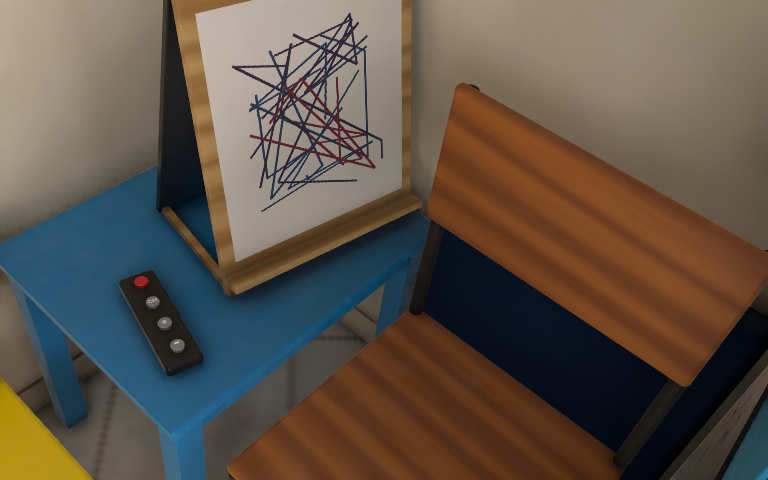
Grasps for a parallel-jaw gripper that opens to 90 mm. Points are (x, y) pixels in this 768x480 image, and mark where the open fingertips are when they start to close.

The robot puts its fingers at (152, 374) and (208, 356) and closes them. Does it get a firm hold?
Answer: No

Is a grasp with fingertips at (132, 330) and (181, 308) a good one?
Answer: Yes

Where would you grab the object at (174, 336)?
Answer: [[133, 333], [185, 313]]

